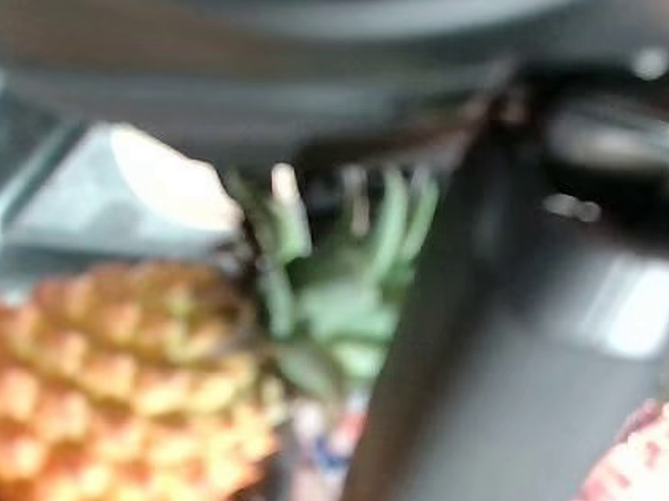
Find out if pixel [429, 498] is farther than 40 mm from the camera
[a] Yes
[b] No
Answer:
a
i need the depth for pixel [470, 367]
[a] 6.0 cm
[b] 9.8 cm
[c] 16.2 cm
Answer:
a
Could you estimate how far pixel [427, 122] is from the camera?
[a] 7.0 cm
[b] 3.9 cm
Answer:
a
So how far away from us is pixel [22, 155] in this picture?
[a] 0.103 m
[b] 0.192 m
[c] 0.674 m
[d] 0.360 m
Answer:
d
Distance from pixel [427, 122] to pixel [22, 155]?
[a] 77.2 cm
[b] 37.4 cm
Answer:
b
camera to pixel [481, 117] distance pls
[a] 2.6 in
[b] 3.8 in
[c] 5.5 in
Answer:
a
